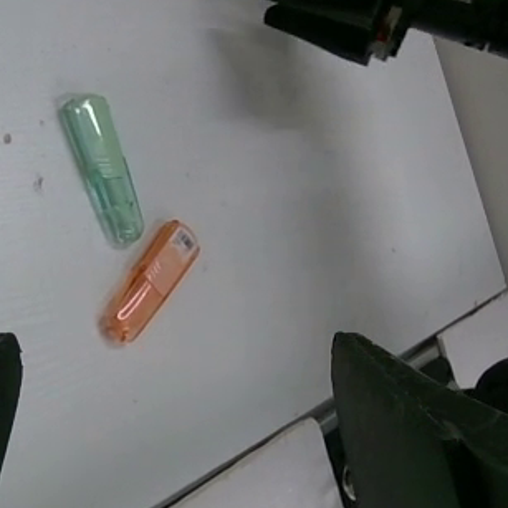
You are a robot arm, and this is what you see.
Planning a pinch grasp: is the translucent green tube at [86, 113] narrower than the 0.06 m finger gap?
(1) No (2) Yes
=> (2)
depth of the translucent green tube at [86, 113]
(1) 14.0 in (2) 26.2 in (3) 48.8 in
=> (1)
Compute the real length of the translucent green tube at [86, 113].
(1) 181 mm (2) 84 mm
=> (2)
